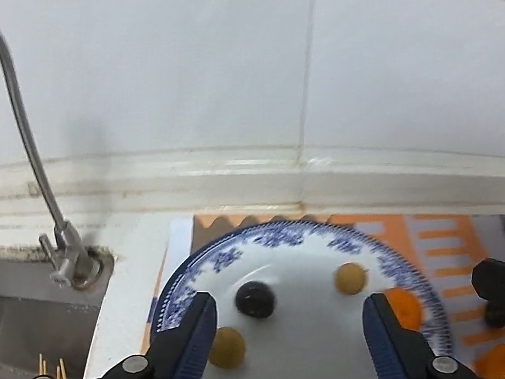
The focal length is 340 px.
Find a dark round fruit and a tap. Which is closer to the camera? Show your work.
Dark round fruit: at (255, 298), depth ≈ 23.3 cm
Tap: at (75, 269), depth ≈ 26.2 cm
Comparison: 23.3 < 26.2
Answer: dark round fruit
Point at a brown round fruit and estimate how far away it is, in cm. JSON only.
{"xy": [228, 348], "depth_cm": 20.2}
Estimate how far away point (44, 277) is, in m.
0.272
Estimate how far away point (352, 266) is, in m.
0.258
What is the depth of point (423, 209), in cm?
35.9
